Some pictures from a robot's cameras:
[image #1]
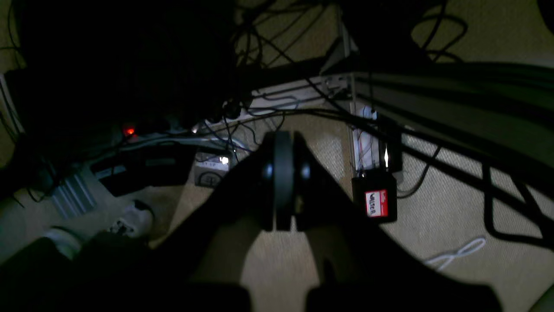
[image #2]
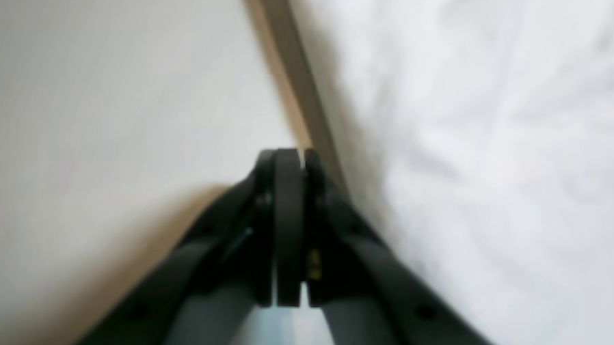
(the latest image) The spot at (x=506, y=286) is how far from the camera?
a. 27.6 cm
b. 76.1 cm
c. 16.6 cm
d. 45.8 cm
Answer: c
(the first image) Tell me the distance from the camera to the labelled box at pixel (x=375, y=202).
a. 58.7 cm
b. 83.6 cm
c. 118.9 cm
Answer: a
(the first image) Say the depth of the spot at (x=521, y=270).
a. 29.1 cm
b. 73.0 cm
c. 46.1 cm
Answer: b
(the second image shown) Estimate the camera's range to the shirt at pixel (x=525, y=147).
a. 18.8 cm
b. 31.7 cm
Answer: a
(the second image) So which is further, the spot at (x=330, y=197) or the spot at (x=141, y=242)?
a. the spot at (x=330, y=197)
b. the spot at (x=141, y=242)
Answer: b
